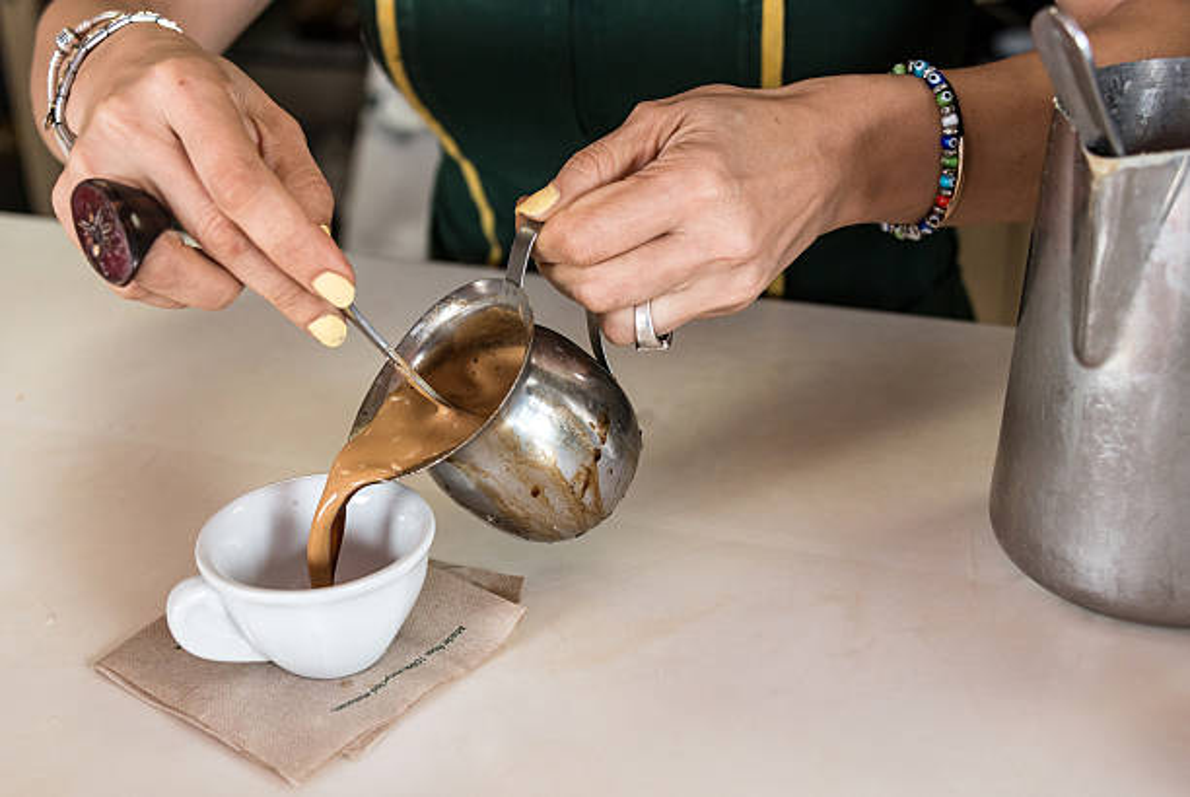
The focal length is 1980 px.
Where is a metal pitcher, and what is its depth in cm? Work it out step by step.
Location: (1105, 362)
Endpoints: (1089, 607), (1124, 67)
Size in pixels = sqrt((1124 - 1089)^2 + (607 - 67)^2) = 541 px
Physical size ≈ 16.3 cm
Distance = focal length * physical size / size in pixels = 1980 * 16.3 / 541 = 59.7 cm
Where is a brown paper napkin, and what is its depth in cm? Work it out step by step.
Location: (325, 706)
Endpoints: (135, 694), (524, 613)
Size in pixels = sqrt((524 - 135)^2 + (694 - 613)^2) = 397 px
Physical size ≈ 12.3 cm
Distance = focal length * physical size / size in pixels = 1980 * 12.3 / 397 = 61.3 cm
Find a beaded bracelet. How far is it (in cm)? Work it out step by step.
Location: (947, 154)
Endpoints: (932, 234), (940, 72)
Size in pixels = sqrt((940 - 932)^2 + (234 - 72)^2) = 162 px
Physical size ≈ 5.9 cm
Distance = focal length * physical size / size in pixels = 1980 * 5.9 / 162 = 72.1 cm
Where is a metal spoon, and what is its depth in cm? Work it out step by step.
Location: (140, 226)
Endpoints: (70, 203), (452, 405)
Size in pixels = sqrt((452 - 70)^2 + (405 - 203)^2) = 432 px
Physical size ≈ 13.8 cm
Distance = focal length * physical size / size in pixels = 1980 * 13.8 / 432 = 63.2 cm
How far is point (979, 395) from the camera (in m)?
0.777
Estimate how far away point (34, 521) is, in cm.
70.9
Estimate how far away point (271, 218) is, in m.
0.629
